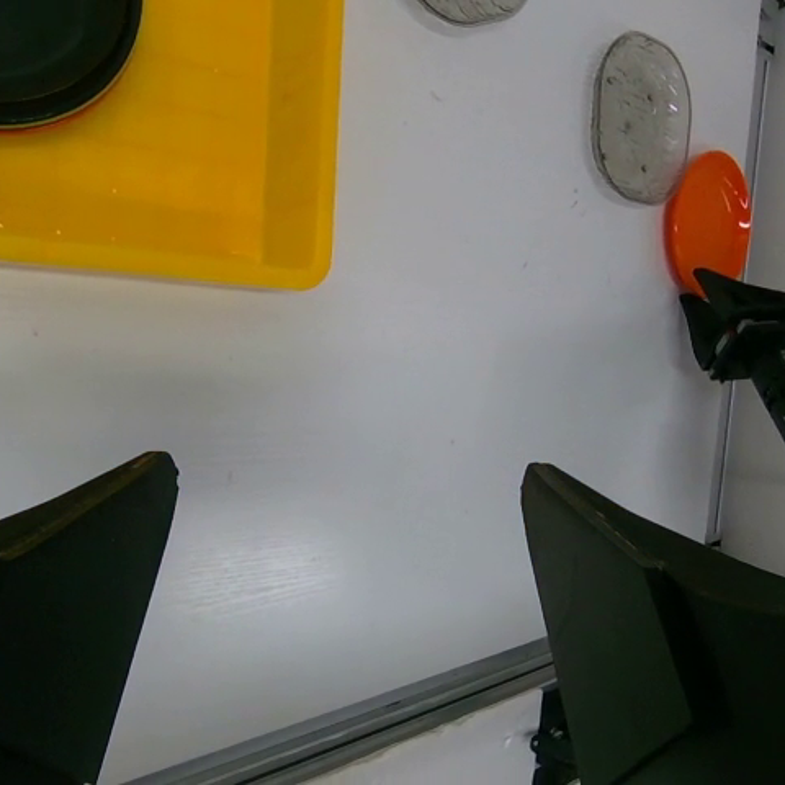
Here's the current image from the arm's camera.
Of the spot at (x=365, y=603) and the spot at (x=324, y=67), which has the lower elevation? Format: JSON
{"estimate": "spot at (x=365, y=603)"}
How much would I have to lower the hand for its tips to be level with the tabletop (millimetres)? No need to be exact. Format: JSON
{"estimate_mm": 248}
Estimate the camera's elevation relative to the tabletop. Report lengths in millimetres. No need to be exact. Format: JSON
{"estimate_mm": 370}
